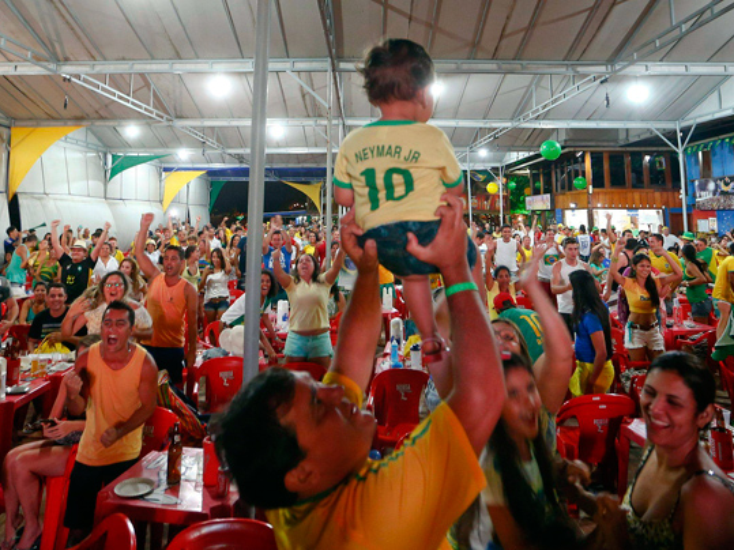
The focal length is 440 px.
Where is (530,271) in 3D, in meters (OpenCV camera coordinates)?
(0.58, -0.01, 1.55)

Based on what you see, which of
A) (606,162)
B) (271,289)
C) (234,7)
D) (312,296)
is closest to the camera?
(312,296)

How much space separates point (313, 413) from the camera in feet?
2.78

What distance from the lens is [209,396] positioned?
401 cm

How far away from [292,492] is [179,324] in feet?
11.7

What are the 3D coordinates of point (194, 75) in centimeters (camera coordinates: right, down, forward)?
(-439, -509, 1164)

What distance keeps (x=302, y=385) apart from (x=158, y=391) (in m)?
2.48

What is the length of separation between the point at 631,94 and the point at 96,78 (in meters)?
13.0

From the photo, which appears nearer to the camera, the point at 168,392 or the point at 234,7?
the point at 168,392

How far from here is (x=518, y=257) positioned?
8.51m

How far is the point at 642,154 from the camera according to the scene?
1943cm

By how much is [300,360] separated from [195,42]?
23.9ft

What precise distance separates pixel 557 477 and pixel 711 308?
620cm

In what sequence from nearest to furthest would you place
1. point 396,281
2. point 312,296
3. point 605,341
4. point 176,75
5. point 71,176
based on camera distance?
point 605,341, point 312,296, point 396,281, point 176,75, point 71,176

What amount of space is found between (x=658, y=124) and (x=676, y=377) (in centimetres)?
1621

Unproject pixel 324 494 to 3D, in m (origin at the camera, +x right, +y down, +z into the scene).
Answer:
(-0.08, 0.41, 0.84)

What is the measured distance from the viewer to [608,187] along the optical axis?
19296 millimetres

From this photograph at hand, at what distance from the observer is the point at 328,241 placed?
7.42 meters

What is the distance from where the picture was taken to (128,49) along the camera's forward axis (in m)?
8.94

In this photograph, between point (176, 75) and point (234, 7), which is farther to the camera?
point (176, 75)

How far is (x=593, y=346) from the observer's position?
137 inches

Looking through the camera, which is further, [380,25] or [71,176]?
[71,176]

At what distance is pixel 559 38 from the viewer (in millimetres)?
8401
